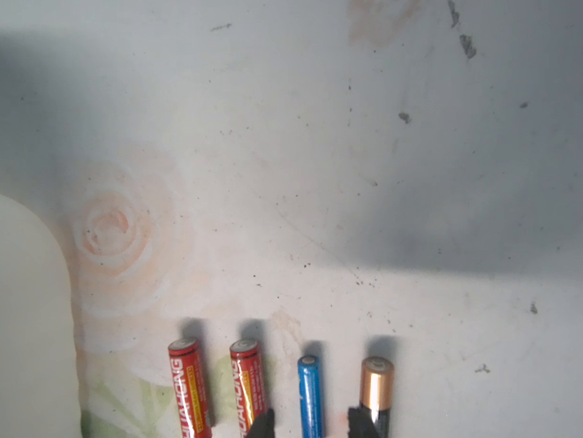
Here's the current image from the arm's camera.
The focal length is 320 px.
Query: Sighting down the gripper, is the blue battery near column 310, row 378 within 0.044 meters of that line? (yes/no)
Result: Yes
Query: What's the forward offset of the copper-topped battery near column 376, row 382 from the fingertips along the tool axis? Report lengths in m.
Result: I'd say 0.034 meters.
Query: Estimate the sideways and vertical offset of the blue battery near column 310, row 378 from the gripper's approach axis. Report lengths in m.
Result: It's 0.004 meters right and 0.029 meters down.
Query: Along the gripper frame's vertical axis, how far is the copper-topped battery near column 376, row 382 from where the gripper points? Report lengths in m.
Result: It's 0.025 meters down in the gripper's frame.
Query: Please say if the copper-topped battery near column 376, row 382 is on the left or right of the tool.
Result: I'd say right.
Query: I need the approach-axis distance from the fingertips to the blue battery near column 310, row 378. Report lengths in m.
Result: Approximately 0.040 meters.
